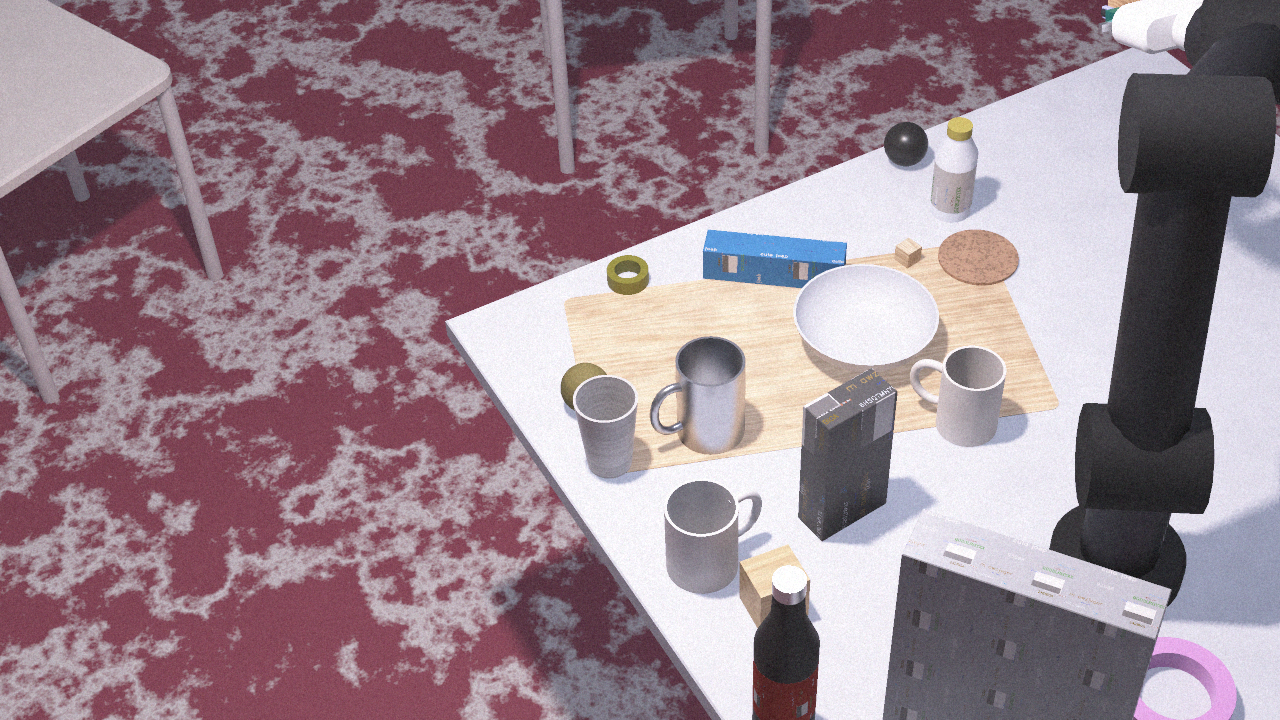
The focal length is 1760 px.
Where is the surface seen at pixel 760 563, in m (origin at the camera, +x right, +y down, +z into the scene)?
(0.120, 0.203, 1.761)

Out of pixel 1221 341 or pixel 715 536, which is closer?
pixel 715 536

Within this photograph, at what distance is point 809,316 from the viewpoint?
6.752 feet

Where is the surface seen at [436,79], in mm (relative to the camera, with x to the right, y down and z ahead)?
(-420, -578, 3633)

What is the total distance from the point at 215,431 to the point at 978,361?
1.50m

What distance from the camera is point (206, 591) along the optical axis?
107.54 inches

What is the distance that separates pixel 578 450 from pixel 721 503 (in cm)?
21.5

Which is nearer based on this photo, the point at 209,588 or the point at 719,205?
the point at 209,588

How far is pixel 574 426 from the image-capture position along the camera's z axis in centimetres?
197.8

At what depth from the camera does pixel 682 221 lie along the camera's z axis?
329.8cm

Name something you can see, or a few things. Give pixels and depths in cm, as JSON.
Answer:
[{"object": "box", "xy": [846, 453], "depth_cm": 177.2}, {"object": "bottle", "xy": [786, 653], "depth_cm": 157.1}]

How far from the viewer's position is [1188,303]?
156.2 cm

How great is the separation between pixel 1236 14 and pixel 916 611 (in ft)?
2.12

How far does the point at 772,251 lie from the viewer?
210.0cm

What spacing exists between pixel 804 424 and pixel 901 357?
29.6 cm

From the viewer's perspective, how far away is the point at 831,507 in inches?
71.65

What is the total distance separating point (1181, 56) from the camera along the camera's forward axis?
3.60m

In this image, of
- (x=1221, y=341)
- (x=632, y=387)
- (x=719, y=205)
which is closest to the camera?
(x=632, y=387)
